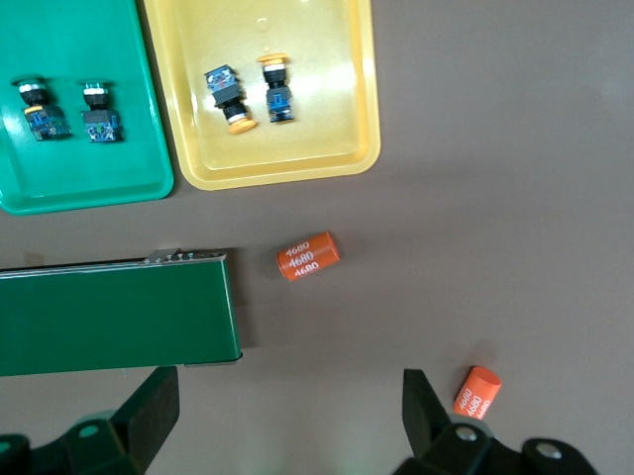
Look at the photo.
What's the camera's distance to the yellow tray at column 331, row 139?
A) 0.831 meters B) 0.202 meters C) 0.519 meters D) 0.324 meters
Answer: C) 0.519 meters
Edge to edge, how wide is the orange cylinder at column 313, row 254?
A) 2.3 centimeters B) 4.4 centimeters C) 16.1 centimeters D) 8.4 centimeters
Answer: B) 4.4 centimeters
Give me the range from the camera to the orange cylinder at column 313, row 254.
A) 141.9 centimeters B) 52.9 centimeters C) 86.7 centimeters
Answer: B) 52.9 centimeters
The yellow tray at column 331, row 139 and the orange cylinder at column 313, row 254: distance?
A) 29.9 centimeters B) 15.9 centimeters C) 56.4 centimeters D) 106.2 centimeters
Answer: B) 15.9 centimeters
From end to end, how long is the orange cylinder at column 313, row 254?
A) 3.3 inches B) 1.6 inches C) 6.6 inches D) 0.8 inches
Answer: A) 3.3 inches
